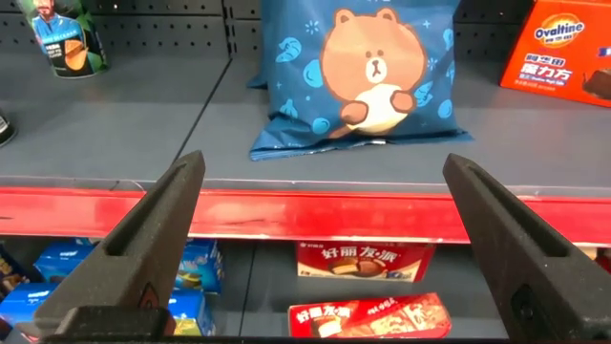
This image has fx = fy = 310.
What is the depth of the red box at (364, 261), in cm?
61.0
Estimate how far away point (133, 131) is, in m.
0.32
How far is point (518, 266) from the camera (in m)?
0.08
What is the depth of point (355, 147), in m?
0.31
